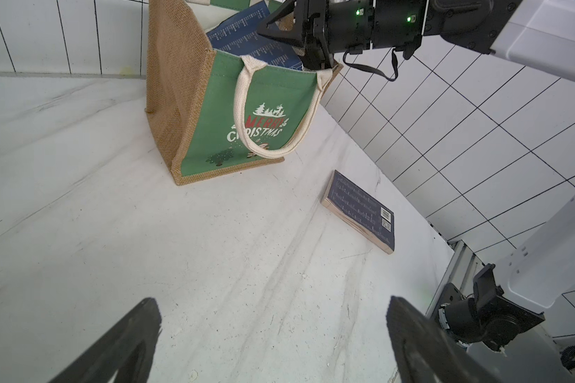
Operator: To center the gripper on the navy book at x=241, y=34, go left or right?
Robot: left
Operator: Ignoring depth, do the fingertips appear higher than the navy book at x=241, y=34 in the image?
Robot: no
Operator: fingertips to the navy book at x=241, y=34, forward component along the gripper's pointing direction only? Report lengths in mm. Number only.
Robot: 377
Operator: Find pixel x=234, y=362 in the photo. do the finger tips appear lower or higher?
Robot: higher
